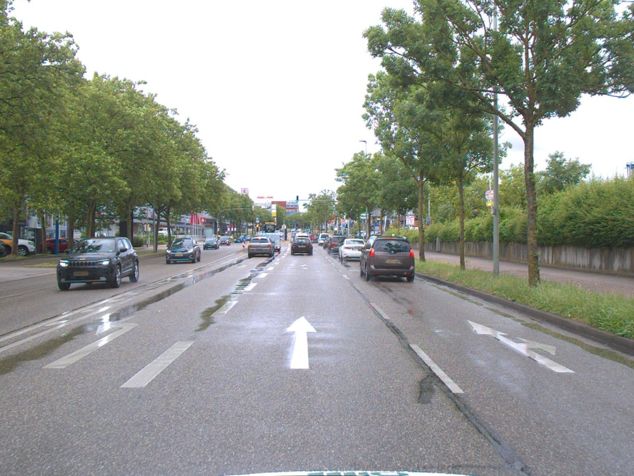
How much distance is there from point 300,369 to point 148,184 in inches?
1507

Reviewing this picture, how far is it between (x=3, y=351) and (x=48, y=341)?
1009 millimetres

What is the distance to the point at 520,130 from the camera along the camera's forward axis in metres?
16.2

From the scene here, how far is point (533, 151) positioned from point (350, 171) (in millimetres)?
33321

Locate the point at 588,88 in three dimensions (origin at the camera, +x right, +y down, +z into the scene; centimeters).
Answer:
(785, -412, 1838)

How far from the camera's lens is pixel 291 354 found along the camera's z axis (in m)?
8.48

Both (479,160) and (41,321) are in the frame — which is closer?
(41,321)

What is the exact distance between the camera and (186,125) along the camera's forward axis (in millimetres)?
54515

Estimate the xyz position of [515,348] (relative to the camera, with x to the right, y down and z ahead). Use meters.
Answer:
(2.88, 1.52, 9.26)

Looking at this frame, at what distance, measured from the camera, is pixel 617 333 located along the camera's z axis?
10.1m

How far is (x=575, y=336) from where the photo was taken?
10.8 meters

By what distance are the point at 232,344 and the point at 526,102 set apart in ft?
33.5

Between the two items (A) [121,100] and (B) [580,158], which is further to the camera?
(A) [121,100]

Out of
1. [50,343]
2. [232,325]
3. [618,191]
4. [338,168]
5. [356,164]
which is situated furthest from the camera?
[338,168]

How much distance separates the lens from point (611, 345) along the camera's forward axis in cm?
1019

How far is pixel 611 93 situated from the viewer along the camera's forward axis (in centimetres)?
1701

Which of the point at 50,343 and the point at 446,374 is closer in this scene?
the point at 446,374

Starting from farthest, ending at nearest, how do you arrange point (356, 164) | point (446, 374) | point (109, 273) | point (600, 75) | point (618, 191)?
point (356, 164)
point (618, 191)
point (109, 273)
point (600, 75)
point (446, 374)

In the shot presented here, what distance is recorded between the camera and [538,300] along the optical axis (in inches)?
563

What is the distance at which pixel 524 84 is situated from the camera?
16144 mm

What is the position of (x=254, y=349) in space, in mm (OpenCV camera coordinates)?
(-863, 1470, 8859)

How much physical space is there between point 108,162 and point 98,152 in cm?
149

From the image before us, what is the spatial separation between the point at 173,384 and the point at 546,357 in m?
4.87
